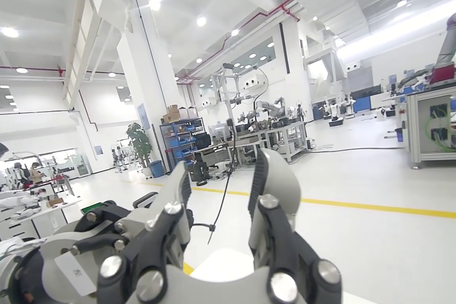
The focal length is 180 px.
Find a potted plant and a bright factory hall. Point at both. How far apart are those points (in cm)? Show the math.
Potted plant: pixel (135, 132), depth ≈ 555.4 cm
Bright factory hall: pixel (116, 84), depth ≈ 658.1 cm
Offset across the image ≈ 230.2 cm
Depth offset = 658.1 - 555.4 = 102.7 cm
Total distance = sqrt(offset across the image^2 + depth offset^2) = sqrt(230.2^2 + 102.7^2) = 252.1 cm
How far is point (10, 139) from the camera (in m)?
5.51
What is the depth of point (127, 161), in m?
6.37
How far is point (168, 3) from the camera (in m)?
4.67
